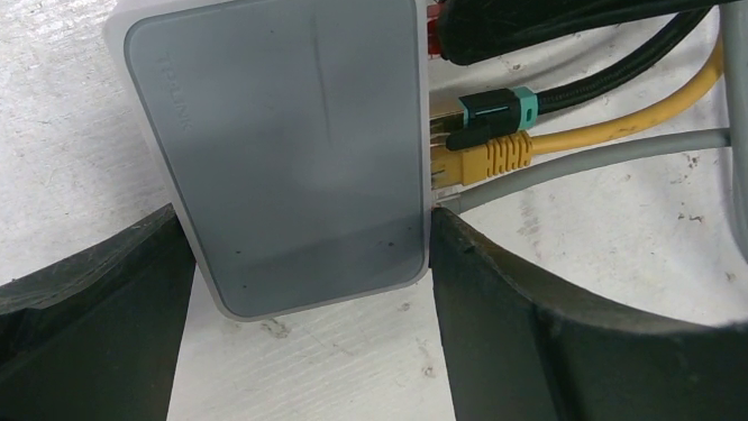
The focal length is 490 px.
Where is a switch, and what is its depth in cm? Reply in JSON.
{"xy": [285, 131], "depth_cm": 11.9}
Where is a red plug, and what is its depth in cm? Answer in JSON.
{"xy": [432, 34], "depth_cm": 11.9}
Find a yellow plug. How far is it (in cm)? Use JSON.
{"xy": [487, 157], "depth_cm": 14.4}
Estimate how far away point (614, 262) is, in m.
0.214
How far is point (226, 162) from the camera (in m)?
0.121
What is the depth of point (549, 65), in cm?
17.9
